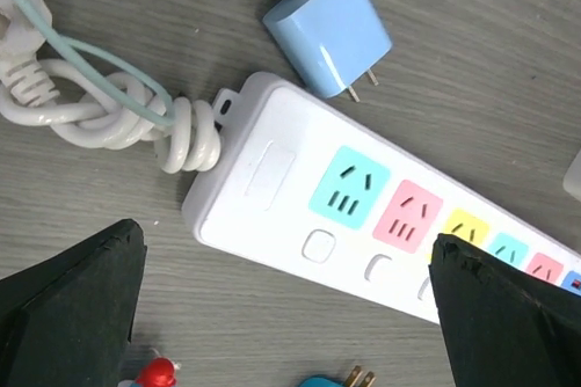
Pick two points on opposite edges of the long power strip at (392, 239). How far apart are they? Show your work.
True size ~ 7.9 cm
Endpoints: (371, 301), (420, 160)
Size in pixels = sqrt((420 - 371)**2 + (301 - 160)**2) = 149 px
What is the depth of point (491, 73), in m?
0.29
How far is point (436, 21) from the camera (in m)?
0.26
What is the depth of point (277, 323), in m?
0.28
